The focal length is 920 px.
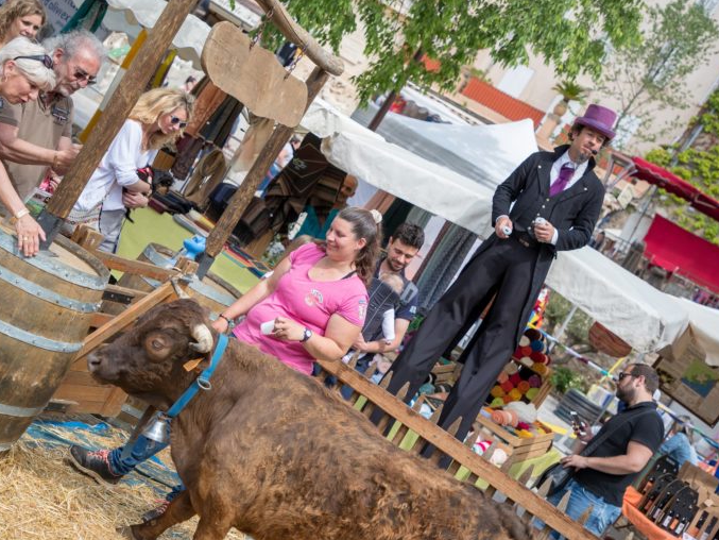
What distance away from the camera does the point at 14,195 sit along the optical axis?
425cm

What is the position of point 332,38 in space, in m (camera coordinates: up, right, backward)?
(2.73, -0.31, -10.88)

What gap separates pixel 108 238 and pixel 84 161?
206 cm

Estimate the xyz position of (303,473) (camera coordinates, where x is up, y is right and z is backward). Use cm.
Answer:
(-84, -23, -378)

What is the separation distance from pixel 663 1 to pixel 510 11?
4313cm

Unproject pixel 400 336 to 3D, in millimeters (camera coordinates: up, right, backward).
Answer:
(-500, 311, -6941)

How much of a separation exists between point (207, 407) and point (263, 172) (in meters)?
2.19

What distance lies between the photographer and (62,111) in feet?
17.4

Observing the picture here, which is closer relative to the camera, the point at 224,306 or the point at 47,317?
the point at 47,317

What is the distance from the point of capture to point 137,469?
17.3 ft

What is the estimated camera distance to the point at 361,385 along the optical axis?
5.65m

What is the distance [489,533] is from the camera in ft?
12.3

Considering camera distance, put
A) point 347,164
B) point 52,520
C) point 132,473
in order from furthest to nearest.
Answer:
1. point 347,164
2. point 132,473
3. point 52,520

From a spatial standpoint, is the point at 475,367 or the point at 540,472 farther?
the point at 540,472

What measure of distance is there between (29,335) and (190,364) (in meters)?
0.78

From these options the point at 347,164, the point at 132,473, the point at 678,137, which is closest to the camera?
the point at 132,473

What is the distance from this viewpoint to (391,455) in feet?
12.6

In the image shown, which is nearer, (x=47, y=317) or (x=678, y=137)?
(x=47, y=317)

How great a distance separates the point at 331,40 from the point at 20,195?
6.26m

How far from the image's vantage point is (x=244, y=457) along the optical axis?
3.83 m

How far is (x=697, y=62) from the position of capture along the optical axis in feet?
135

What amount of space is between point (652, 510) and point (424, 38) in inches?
244

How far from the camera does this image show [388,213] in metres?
14.6
